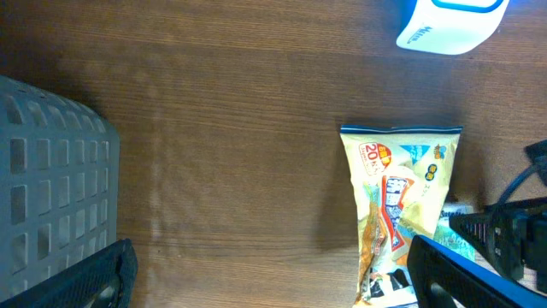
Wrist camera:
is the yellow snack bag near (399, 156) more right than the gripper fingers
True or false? True.
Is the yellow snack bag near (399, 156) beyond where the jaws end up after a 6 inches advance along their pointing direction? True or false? True.
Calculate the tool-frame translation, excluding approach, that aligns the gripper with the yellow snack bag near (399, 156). 5.7 inches right; 2.8 inches down.
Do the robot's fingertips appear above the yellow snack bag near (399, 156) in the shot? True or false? False.
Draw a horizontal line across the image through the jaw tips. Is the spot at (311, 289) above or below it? Below.
